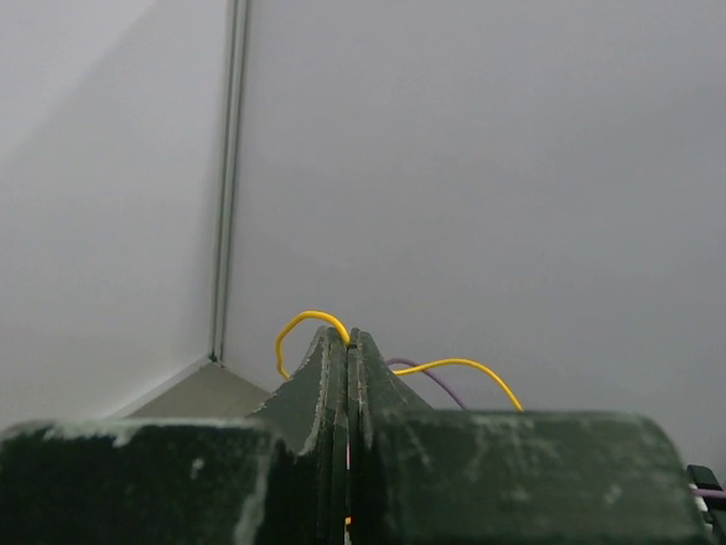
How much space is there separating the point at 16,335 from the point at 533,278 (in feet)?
2.64

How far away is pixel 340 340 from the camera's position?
0.13 meters

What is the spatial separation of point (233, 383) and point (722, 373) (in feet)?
3.00

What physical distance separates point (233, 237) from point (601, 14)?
769 millimetres

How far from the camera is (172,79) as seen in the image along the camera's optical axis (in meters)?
0.81

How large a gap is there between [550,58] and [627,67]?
10.0cm

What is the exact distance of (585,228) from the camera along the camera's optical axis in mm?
735

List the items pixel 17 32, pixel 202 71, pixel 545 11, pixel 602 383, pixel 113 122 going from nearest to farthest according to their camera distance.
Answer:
pixel 17 32
pixel 545 11
pixel 113 122
pixel 602 383
pixel 202 71

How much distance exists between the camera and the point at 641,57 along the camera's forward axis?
0.64 meters

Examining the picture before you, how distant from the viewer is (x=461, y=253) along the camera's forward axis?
836 mm

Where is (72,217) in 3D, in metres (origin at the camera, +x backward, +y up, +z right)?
(-0.732, 0.084, -0.444)

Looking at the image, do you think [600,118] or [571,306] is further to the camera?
[571,306]

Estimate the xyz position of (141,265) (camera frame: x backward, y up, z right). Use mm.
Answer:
(-889, 13, -408)

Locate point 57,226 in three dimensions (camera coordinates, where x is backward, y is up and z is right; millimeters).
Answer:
(-714, 69, -456)

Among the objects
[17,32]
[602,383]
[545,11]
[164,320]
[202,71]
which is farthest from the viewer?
[164,320]

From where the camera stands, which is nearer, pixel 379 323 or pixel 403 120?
pixel 403 120

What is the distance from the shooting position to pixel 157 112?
802 mm

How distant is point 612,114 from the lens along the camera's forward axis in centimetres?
67.6

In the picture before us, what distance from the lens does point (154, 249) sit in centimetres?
90.4

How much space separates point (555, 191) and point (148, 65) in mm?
660

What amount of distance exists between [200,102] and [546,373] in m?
0.78

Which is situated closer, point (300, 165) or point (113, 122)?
point (113, 122)

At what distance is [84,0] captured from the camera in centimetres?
64.0
